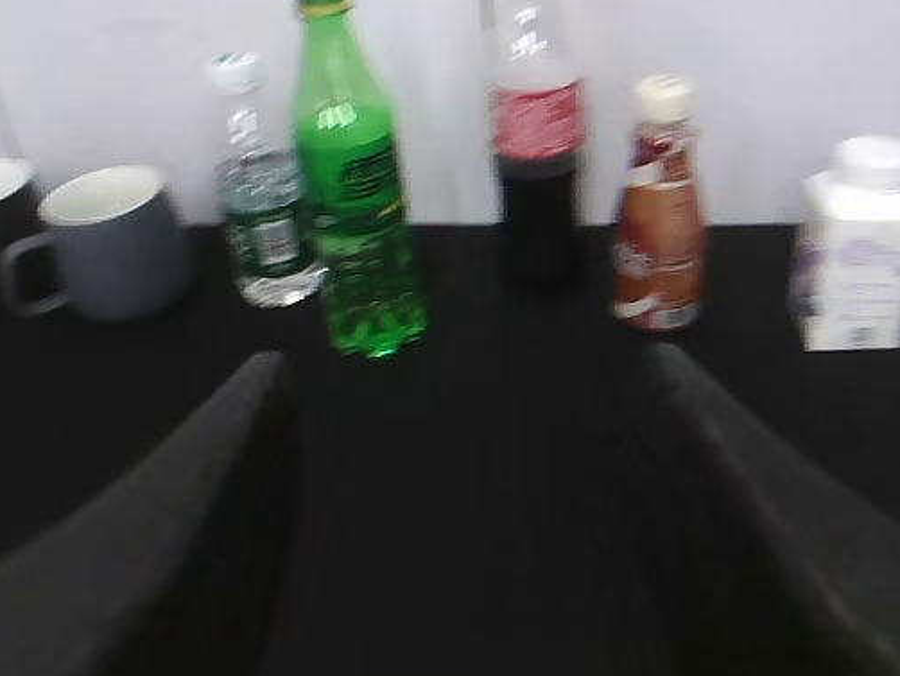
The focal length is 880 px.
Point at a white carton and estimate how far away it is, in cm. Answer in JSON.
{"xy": [863, 250], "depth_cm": 47.0}
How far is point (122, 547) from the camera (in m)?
0.07
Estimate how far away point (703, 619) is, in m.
0.09
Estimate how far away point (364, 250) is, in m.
0.49
